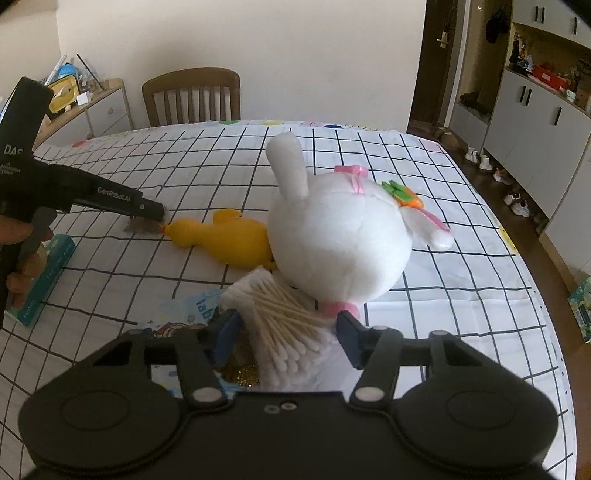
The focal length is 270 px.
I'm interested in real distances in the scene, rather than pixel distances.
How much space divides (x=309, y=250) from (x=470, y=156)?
249.3cm

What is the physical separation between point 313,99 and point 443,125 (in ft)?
6.852

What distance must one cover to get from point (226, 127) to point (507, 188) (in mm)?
2334

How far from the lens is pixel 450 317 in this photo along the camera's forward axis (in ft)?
0.636

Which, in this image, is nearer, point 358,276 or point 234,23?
point 358,276

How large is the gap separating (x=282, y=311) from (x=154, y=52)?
1224 millimetres

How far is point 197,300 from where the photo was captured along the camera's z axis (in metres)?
0.200

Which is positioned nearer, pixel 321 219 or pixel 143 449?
pixel 143 449

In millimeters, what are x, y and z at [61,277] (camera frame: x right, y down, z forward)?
(-243, 26, 215)

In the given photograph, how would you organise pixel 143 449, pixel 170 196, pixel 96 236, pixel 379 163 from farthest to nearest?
pixel 379 163 → pixel 170 196 → pixel 96 236 → pixel 143 449

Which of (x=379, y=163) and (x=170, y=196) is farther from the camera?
(x=379, y=163)

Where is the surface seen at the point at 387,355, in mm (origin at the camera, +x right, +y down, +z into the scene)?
(29, 31, 75)

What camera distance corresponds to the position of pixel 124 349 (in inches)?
2.97

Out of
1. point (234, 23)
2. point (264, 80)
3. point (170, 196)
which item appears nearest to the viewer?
point (170, 196)

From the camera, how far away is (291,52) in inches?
34.37

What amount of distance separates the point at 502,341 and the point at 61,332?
1.264 feet

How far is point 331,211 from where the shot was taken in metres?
0.159

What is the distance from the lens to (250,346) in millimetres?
135

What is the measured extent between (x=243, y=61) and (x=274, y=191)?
921 mm

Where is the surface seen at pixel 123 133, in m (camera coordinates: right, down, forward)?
(-0.352, -0.250, 0.464)

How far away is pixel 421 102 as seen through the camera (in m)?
2.285

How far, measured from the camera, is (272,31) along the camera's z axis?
0.804m

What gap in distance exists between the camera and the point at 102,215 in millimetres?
283
